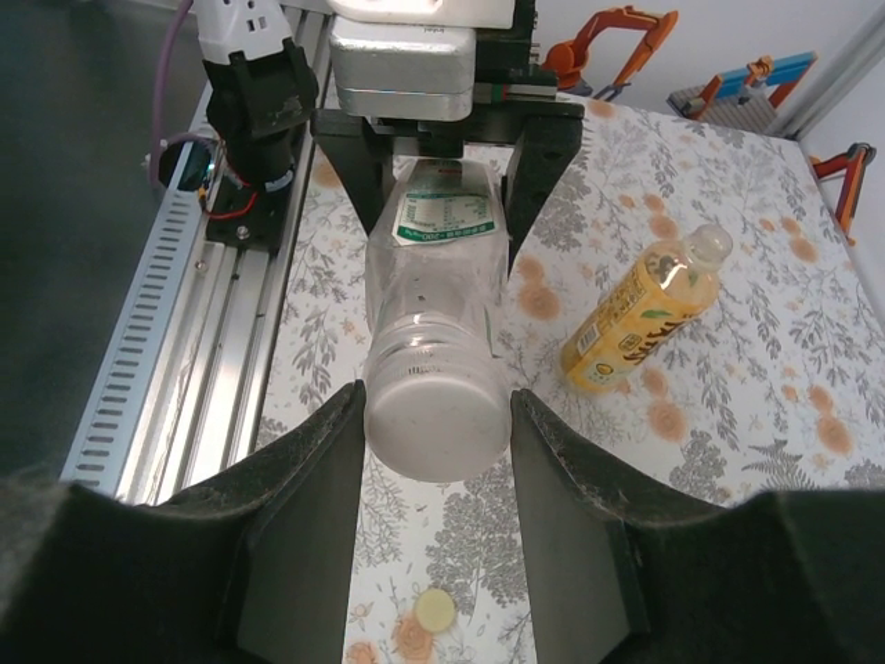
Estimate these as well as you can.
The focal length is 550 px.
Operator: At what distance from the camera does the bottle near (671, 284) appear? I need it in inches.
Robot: Maybe 15.0 in.
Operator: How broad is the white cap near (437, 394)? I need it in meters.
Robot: 0.036 m
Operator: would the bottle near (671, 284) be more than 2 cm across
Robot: yes
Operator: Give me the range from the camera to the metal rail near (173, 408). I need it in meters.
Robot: The depth is 0.440 m.
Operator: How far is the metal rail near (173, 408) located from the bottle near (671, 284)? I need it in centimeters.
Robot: Roughly 39.7 cm.
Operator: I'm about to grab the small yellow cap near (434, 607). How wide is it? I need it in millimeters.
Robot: I'd say 30 mm.
